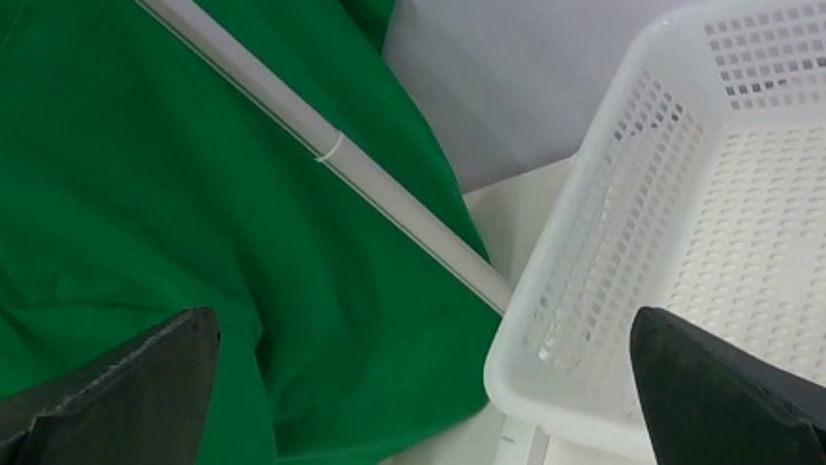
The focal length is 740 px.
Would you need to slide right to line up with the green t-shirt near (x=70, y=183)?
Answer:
no
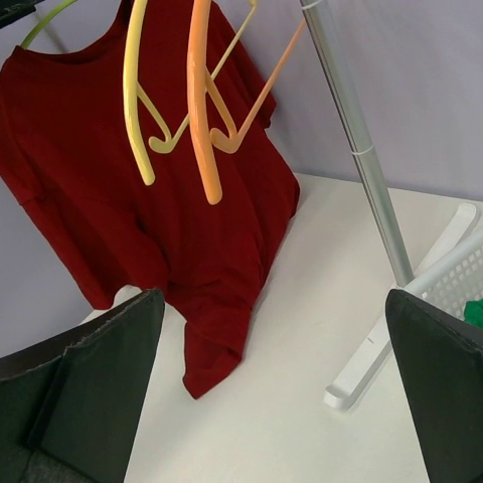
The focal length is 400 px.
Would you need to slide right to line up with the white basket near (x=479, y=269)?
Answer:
yes
